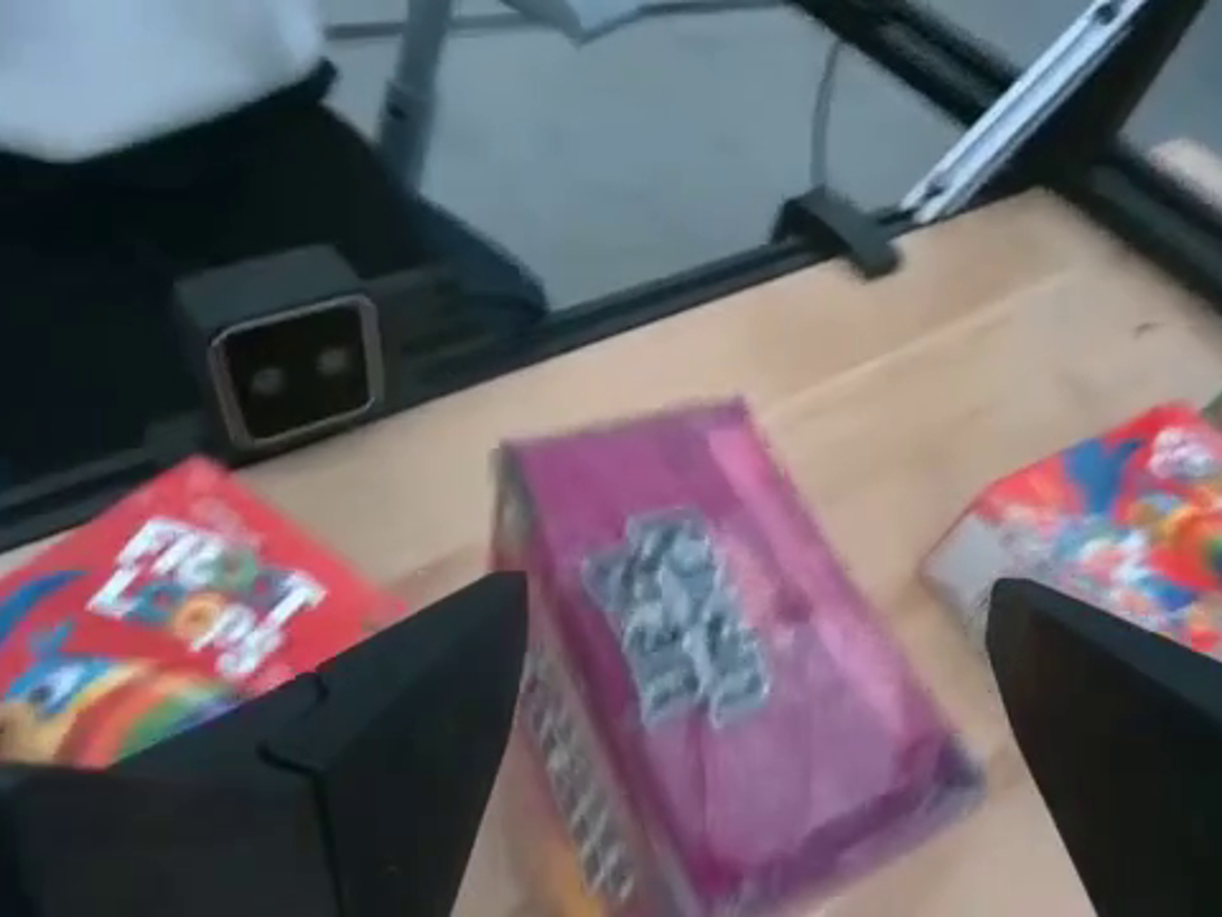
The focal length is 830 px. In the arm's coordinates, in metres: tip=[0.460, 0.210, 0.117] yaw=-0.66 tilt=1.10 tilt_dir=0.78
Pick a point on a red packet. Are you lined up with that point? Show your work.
Red packet: pixel (131, 612)
Where the gripper would land if it went straight down: (772, 609)
Gap right in the picture ≈ -0.112 m
Gap up in the picture ≈ 0.031 m
Picture right, in the arm's axes = (cos(yaw), sin(yaw)) = (cos(-0.66), sin(-0.66)) = (0.790, -0.613)
Picture up, in the arm's axes = (-sin(yaw), cos(yaw)) = (0.613, 0.790)
Move = gap right × picture right + gap up × picture up = -0.112 × (0.790, -0.613) + 0.031 × (0.613, 0.790) = (-0.069, 0.093) m
New position = tip + move = (0.460, 0.210) + (-0.069, 0.093) = (0.391, 0.303) m
Distance to move = √((-0.069)² + 0.093²) = 0.116 m
Lined up (within 0.02 m)? 0.116 ≥ 0.02, so no
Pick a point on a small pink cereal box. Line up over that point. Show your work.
Small pink cereal box: pixel (716, 676)
Where the gripper would land if it went straight down: (772, 609)
Gap right in the picture ≈ -0.007 m
Gap up in the picture ≈ -0.009 m
Picture right, in the arm's axes = (cos(yaw), sin(yaw)) = (cos(-0.66), sin(-0.66)) = (0.790, -0.613)
Picture up, in the arm's axes = (-sin(yaw), cos(yaw)) = (0.613, 0.790)
Move = gap right × picture right + gap up × picture up = -0.007 × (0.790, -0.613) + (-0.009) × (0.613, 0.790) = (-0.011, -0.003) m
New position = tip + move = (0.460, 0.210) + (-0.011, -0.003) = (0.449, 0.207) m
Distance to move = √((-0.011)² + (-0.003)²) = 0.011 m
Lined up before the move (within 0.02 m)? 0.011 < 0.02, so yes
